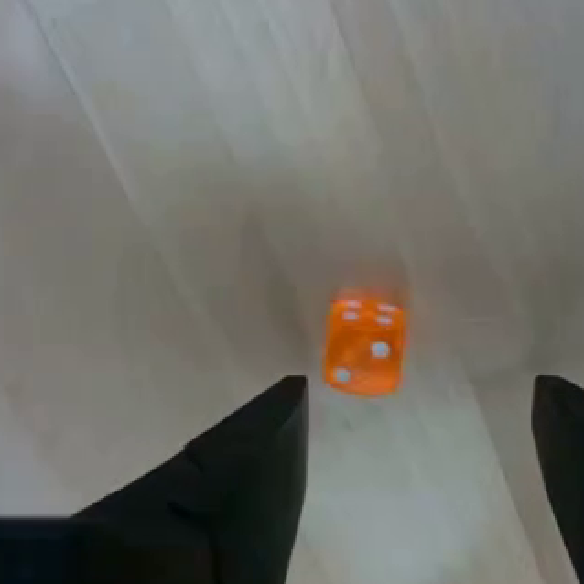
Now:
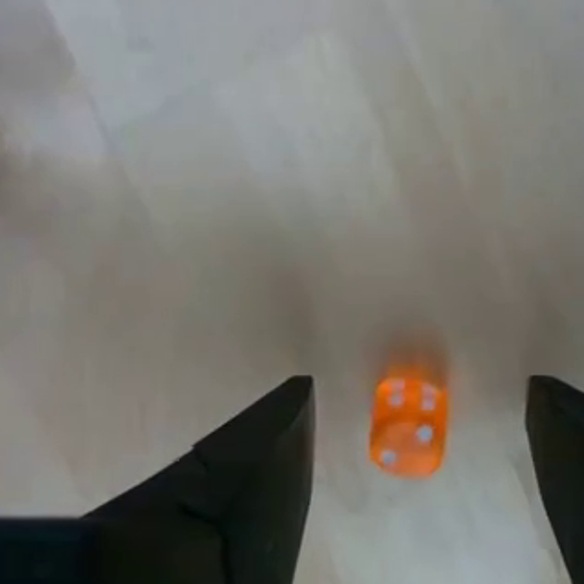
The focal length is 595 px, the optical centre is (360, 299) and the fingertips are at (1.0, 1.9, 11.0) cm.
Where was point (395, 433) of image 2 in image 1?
[350, 351]
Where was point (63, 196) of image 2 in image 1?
out of view
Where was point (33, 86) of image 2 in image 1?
out of view
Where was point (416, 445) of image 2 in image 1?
[371, 364]
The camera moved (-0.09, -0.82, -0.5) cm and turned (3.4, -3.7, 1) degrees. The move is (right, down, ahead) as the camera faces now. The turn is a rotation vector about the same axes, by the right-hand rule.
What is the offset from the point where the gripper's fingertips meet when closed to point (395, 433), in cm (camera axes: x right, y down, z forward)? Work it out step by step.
Same point in image 1: (350, 351)
Lens distortion: small
With the camera's turn undone = (350, 351) rotated by (-3.4, 3.7, -1) degrees = (390, 387)
Parallax in y = 387 - 433 = -46 px
Pixels from centre = 387 - 299 = 88 px
Depth = (focal length · move down - pixels from centre · move ahead) / parallax = (595 · (-0.82) - 88 · (-0.5)) / (-46) = (-487.9 - (-44)) / (-46) = -443.9 / (-46) = 9.7 cm
Right of the camera = (x - centre x) · depth / focal length = (395 - 360) · 9.7 / 595 = 0.6 cm
Down from the camera = (y - centre y) · depth / focal length = (433 - 299) · 9.7 / 595 = 2.2 cm
Offset = (right, down, depth) - fingertips = (0.6, 2.2, 9.7) - (1.0, 1.9, 11.0) = (-0.4, 0.3, -1.3) cm
Between the fingers? yes
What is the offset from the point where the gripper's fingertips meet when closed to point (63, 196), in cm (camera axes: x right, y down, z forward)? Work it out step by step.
Same point in image 1: out of view, so can't triangulate
Depth ≈ 11.4 cm
Right of the camera = (x - centre x) · depth / focal length = (63 - 360) · 11.4 / 595 = -5.7 cm
Down from the camera = (y - centre y) · depth / focal length = (196 - 299) · 11.4 / 595 = -2.0 cm
Offset = (right, down, depth) - fingertips = (-5.7, -2.0, 11.4) - (1.0, 1.9, 11.0) = (-6.7, -3.9, 0.4) cm
Between the fingers? no
